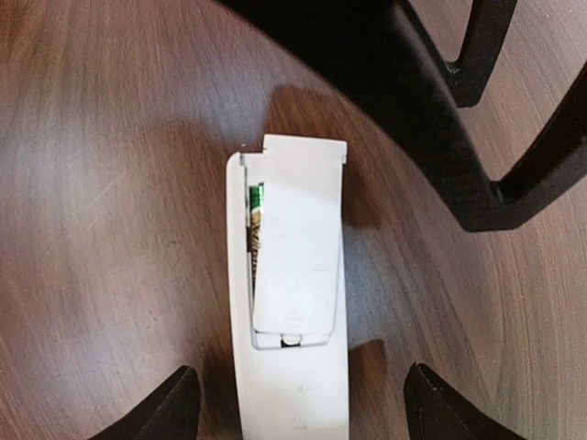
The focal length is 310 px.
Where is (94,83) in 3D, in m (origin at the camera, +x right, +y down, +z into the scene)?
(-0.090, -0.060, 0.109)

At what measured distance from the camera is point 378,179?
0.399 feet

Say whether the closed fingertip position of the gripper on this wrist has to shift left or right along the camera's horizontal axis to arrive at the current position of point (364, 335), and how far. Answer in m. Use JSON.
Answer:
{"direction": "right", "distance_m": 0.024}

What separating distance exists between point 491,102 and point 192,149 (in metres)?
0.154

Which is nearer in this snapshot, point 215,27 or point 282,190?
point 282,190

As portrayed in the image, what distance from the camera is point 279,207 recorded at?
0.091 metres

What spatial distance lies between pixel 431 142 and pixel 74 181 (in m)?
0.125

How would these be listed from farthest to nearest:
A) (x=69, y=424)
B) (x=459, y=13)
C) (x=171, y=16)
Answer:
(x=459, y=13), (x=171, y=16), (x=69, y=424)

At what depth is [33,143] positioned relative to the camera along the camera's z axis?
0.101 m

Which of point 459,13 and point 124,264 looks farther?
point 459,13

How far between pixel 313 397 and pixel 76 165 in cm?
12.3

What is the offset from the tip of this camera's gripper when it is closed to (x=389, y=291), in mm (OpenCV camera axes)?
(34, -26, 24)

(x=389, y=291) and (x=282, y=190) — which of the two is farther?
(x=389, y=291)

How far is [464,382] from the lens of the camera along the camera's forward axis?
115mm

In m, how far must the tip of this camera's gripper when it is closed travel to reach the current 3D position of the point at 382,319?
0.041

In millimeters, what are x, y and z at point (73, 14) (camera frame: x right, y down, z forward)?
(-121, -110, 112)

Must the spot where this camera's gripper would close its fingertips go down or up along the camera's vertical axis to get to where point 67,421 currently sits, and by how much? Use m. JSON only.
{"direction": "down", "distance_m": 0.031}

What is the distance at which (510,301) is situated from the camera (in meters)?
0.125

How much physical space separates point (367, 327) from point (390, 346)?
0.52 inches

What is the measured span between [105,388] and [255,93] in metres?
0.133

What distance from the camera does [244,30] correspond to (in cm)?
12.3

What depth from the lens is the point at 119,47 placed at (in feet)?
0.371

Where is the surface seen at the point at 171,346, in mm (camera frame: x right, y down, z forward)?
(-46, 47, 100)

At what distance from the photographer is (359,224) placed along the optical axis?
11.8cm

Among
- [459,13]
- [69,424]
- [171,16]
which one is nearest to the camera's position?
[69,424]

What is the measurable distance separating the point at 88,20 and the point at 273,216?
5.72 inches

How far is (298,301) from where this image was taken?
8.8 cm
